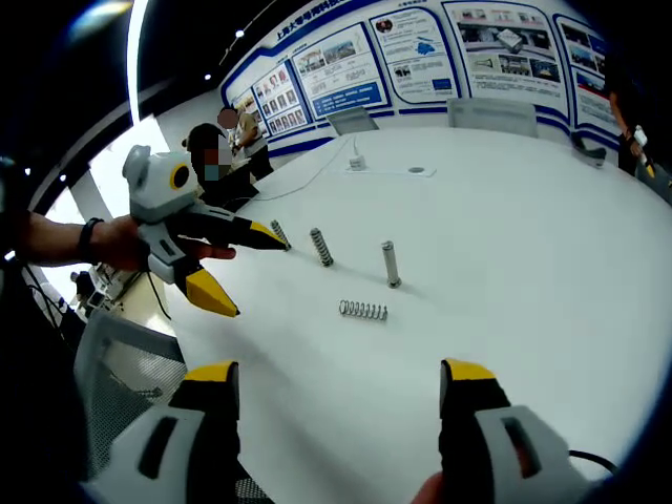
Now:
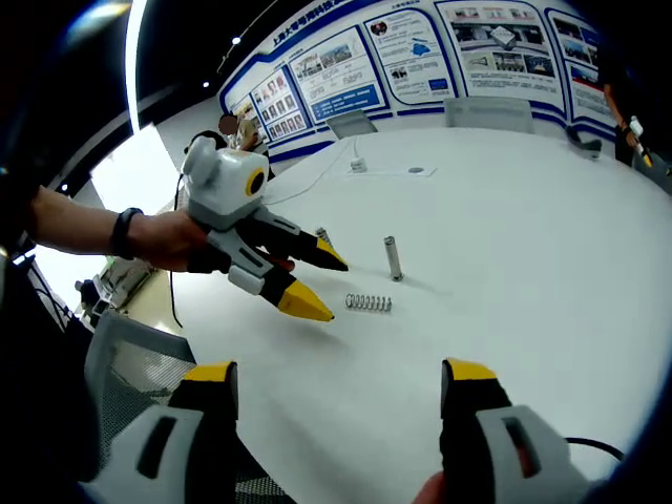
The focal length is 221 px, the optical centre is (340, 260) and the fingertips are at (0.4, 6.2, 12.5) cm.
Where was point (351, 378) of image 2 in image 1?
[348, 382]
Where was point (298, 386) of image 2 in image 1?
[296, 388]
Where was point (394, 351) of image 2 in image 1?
[389, 360]
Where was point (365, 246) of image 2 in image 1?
[363, 249]
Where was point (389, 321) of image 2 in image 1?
[384, 328]
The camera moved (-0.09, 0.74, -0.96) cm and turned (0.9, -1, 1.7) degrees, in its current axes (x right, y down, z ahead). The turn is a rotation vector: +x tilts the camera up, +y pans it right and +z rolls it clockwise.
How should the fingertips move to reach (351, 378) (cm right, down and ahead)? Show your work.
In image 1: (348, 382)
Lens distortion: too large to triangulate
Estimated depth: about 18.6 cm
Right of the camera: about 1.0 cm
Down from the camera: about 11.1 cm
From the fingertips = (right, down, depth) - fingertips = (1.0, 11.1, 18.6) - (0.4, 6.2, 12.5) = (0.6, 4.9, 6.1) cm
Would closing now pinch that exact spot? no
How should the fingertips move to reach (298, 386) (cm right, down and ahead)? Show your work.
In image 1: (296, 388)
Lens distortion: too large to triangulate
Estimated depth: about 19.3 cm
Right of the camera: about -4.2 cm
Down from the camera: about 12.7 cm
From the fingertips = (right, down, depth) - fingertips = (-4.2, 12.7, 19.3) - (0.4, 6.2, 12.5) = (-4.6, 6.5, 6.8) cm
Would closing now pinch that exact spot? no
